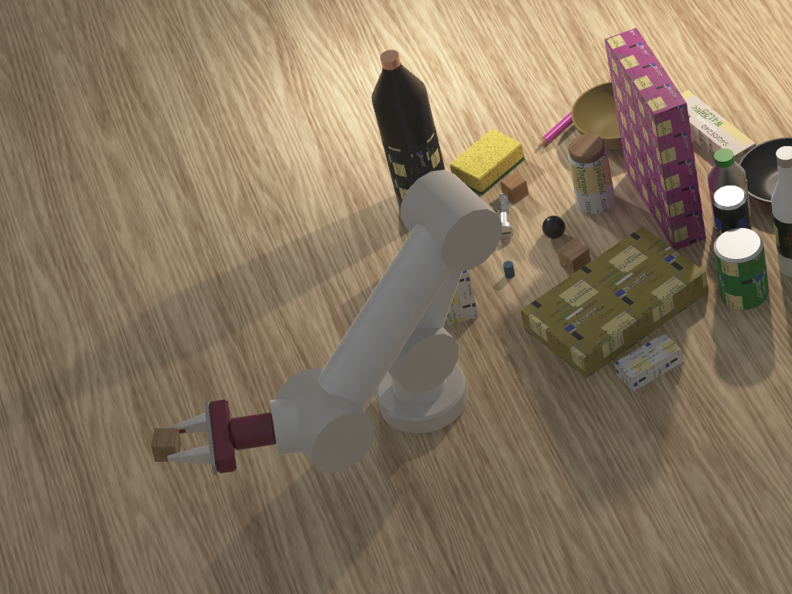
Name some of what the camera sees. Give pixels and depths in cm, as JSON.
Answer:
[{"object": "ball", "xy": [553, 227], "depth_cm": 403.1}, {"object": "box", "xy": [614, 302], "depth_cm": 387.0}]

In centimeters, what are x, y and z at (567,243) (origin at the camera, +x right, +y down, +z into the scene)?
(26.8, -8.4, 399.4)

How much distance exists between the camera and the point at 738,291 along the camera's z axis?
12.585 feet

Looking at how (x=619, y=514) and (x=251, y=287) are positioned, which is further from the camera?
(x=251, y=287)

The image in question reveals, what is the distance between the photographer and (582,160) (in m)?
4.00

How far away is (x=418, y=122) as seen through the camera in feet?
13.16

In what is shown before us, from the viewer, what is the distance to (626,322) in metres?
3.83

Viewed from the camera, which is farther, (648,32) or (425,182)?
(648,32)

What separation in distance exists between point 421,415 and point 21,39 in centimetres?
133.2

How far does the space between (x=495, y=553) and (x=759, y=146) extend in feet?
2.84

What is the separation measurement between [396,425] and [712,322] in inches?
19.90

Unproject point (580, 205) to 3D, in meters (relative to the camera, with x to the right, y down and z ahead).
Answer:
(0.295, -0.146, 4.074)

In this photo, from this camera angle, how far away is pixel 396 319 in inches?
142.27

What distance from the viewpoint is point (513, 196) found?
4.12 meters

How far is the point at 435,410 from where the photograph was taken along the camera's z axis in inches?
149.39

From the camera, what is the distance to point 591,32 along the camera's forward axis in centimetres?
440.2

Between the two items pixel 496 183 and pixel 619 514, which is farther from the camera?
pixel 496 183

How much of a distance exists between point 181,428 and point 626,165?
923mm
